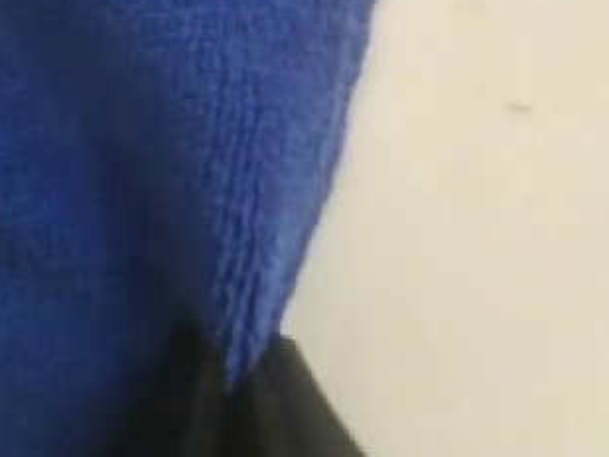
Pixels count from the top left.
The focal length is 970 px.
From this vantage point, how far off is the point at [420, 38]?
approximately 11.7 centimeters
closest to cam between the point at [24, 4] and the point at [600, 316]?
the point at [24, 4]
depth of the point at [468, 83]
approximately 12.0 centimeters
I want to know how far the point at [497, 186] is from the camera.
approximately 12.4 centimeters
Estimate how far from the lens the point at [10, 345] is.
approximately 11.8 centimeters
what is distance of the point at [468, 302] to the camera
approximately 12.8 centimeters
